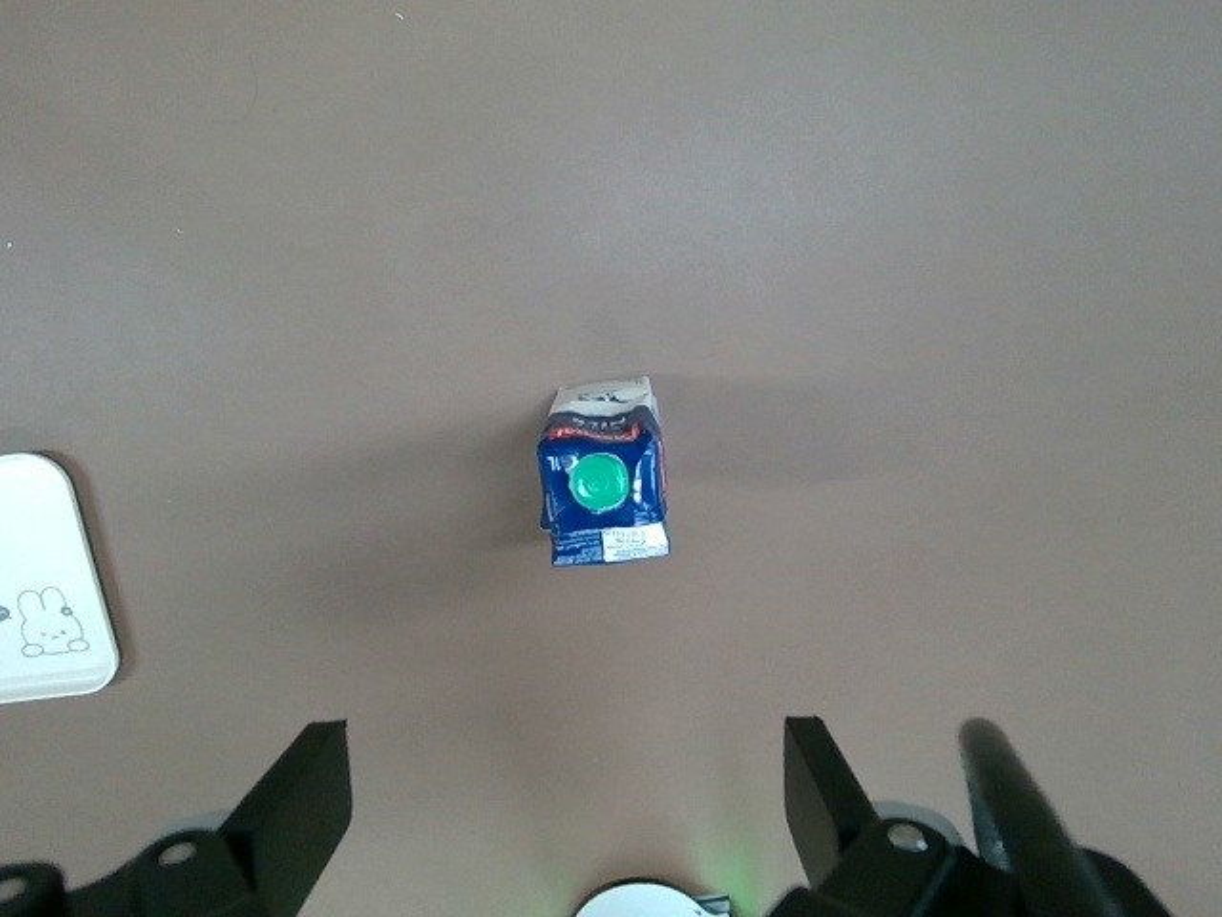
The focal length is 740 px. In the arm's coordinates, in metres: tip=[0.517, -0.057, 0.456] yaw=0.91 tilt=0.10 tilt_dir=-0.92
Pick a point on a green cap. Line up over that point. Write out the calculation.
Green cap: pixel (600, 486)
Spot straight below the gripper: (602, 474)
Offset right in the image ≈ -0.001 m
Offset up in the image ≈ -0.007 m
Image right, in the arm's axes = (cos(yaw), sin(yaw)) = (cos(0.91), sin(0.91)) = (0.614, 0.790)
Image up, in the arm's axes = (-sin(yaw), cos(yaw)) = (-0.790, 0.614)
Move = offset right · image right + offset up · image up = -0.001 · (0.614, 0.790) + (-0.007) · (-0.790, 0.614) = (0.005, -0.005) m
New position = tip + move = (0.517, -0.057) + (0.005, -0.005) = (0.522, -0.062) m
Length of the move = √(0.005² + (-0.005)²) = 0.007 m
Lined up to begin with (within 0.02 m)? 0.007 < 0.02, so yes
